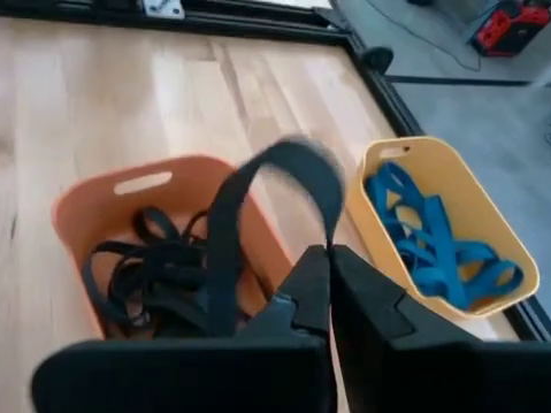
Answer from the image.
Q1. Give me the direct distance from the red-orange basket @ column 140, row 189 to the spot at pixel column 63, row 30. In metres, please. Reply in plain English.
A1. A straight line from the red-orange basket @ column 140, row 189 to the spot at pixel column 63, row 30 would be 0.291 metres long.

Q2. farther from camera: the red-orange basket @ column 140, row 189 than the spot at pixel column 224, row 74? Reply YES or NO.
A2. NO

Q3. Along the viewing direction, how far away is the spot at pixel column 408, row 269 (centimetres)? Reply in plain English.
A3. The estimated depth of the spot at pixel column 408, row 269 from the camera is 39.5 centimetres.

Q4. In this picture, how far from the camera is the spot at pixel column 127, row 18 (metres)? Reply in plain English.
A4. The range from the camera to the spot at pixel column 127, row 18 is 0.495 metres.

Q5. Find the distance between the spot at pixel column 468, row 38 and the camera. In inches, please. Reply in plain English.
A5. The spot at pixel column 468, row 38 has a depth from the camera of 113.5 inches.

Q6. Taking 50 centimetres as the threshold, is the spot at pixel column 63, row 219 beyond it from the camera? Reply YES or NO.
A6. NO

